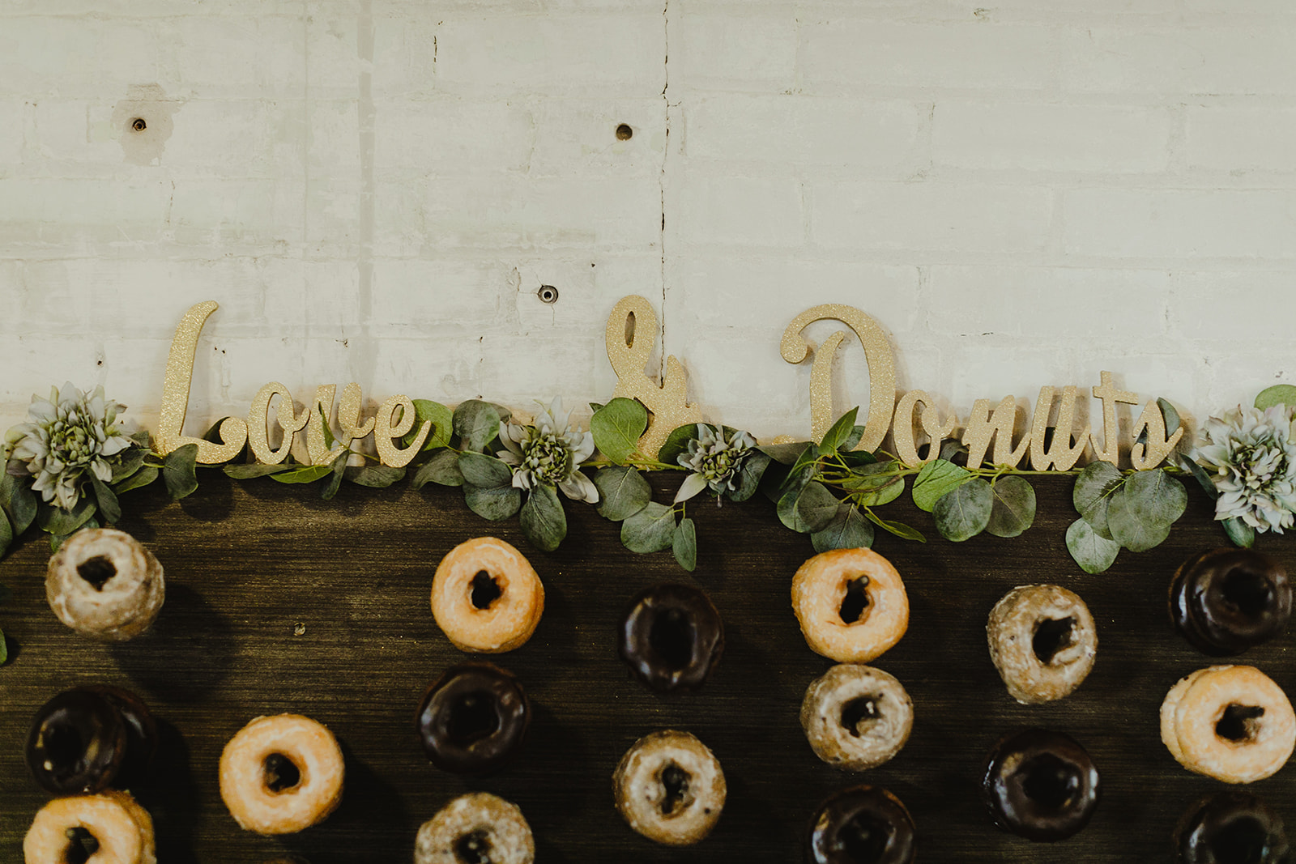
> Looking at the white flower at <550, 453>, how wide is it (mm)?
80 millimeters
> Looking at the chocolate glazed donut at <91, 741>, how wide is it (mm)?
86 millimeters
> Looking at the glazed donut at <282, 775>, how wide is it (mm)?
83 millimeters
